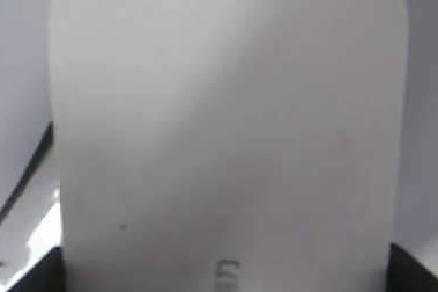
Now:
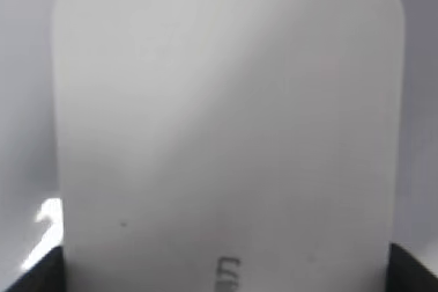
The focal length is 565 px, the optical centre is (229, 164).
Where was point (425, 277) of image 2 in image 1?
on the gripper
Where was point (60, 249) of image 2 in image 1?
on the gripper
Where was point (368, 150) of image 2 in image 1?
[230, 77]
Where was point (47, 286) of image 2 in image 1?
on the gripper
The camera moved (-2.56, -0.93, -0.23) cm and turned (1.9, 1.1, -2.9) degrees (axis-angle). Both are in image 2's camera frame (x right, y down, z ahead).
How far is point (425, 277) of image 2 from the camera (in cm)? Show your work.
Match in image 1: it moves with the camera, so can't triangulate
Estimated depth ≈ 10.1 cm
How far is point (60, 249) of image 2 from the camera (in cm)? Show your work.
Match in image 1: it moves with the camera, so can't triangulate
Estimated depth ≈ 11.1 cm
